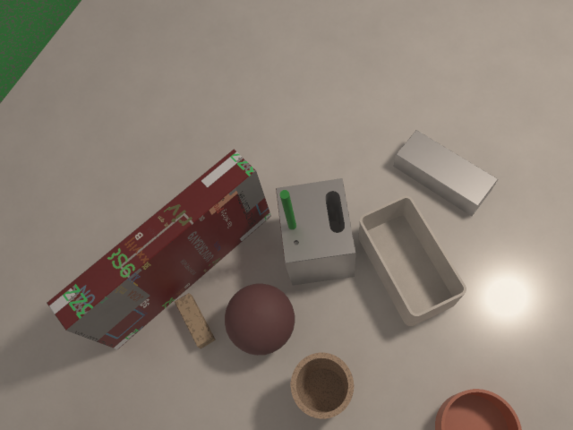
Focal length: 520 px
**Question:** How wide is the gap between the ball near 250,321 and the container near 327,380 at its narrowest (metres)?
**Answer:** 0.026

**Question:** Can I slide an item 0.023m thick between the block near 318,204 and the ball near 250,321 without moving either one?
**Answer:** No.

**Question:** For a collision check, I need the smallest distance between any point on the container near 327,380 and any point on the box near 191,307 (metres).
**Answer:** 0.094

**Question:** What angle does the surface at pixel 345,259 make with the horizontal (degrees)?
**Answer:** 89

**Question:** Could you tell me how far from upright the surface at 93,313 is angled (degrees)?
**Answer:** 1

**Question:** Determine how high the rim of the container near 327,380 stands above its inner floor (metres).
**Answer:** 0.053

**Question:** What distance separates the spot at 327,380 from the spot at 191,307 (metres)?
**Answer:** 0.151

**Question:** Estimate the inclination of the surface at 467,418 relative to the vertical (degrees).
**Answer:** 90

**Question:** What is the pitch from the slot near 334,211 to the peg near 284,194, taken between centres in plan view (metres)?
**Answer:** 0.042

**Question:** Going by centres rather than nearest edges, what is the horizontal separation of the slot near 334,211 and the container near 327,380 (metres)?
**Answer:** 0.152

